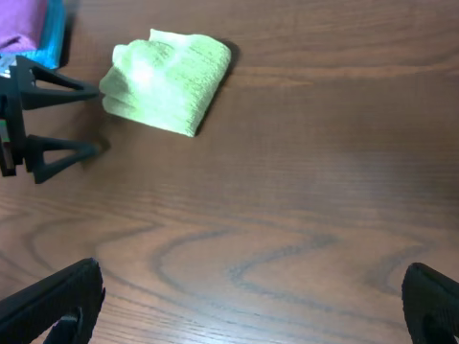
Relative to where the gripper currently aims, the cloth at (159, 84) lies 11.2cm left and 0.9cm up.
In the gripper's forward direction, the gap from the tips to the cloth at (159, 84) measures 31.7cm.
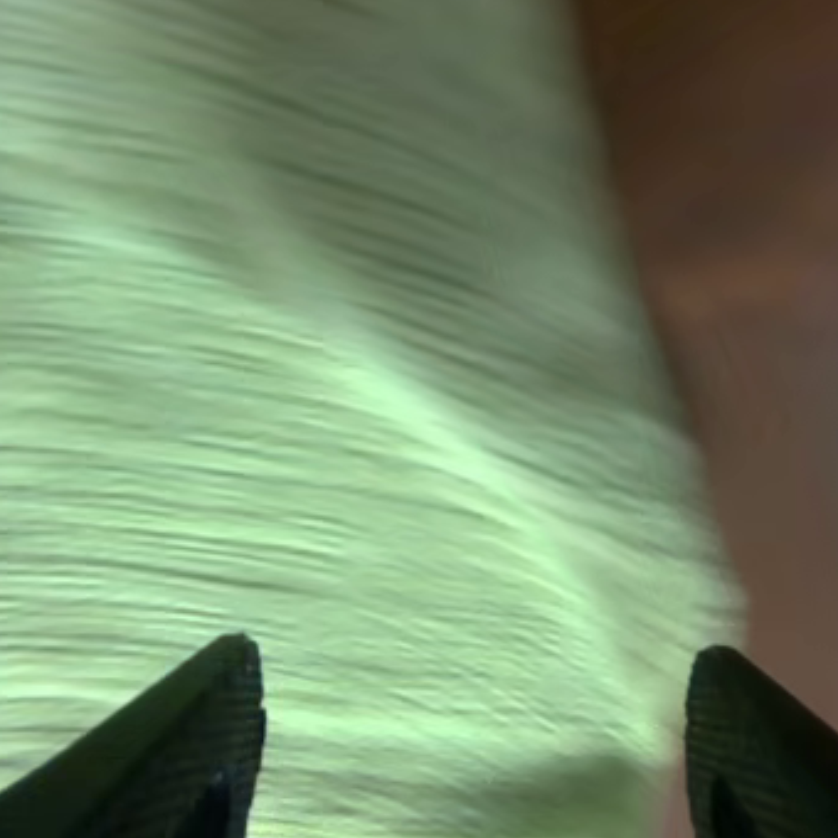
Relative to where the gripper currently aims, the cloth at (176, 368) lies 5.5cm left and 1.7cm up.
In the gripper's forward direction, the gap from the tips to the cloth measures 6.4cm.
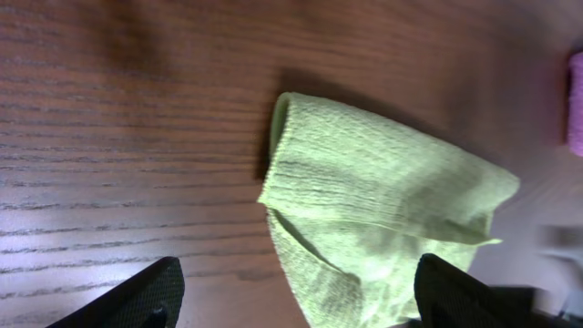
In the gripper's forward direction, the gap from the tips to the cloth at (379, 197) measures 13.3cm.
